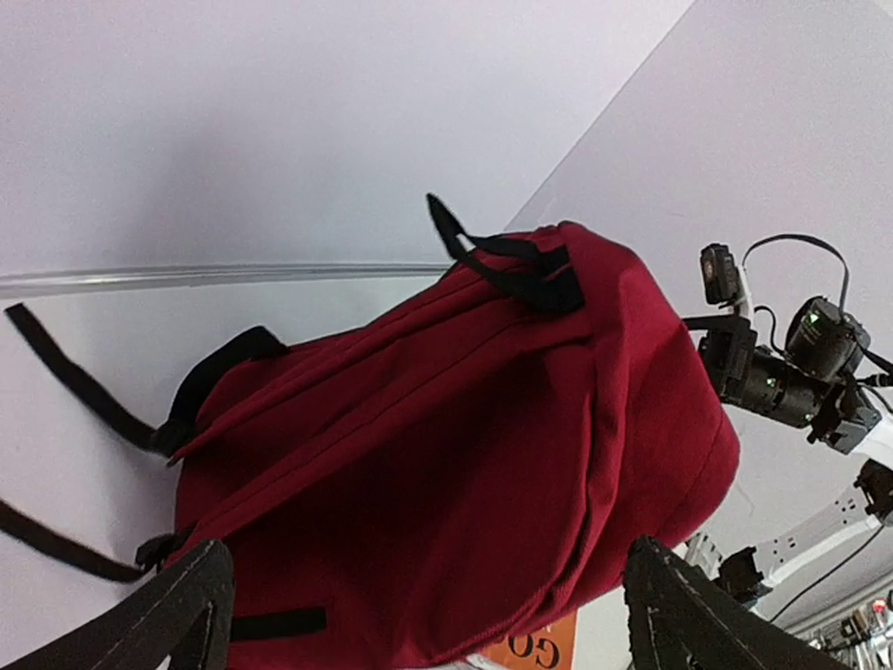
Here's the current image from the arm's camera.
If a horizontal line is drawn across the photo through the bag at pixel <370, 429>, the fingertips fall below it.
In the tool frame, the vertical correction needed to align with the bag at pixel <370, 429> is 0.041 m down.
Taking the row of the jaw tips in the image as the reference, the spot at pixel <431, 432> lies above it.
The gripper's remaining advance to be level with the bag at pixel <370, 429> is 0.103 m.
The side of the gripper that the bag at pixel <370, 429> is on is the left.
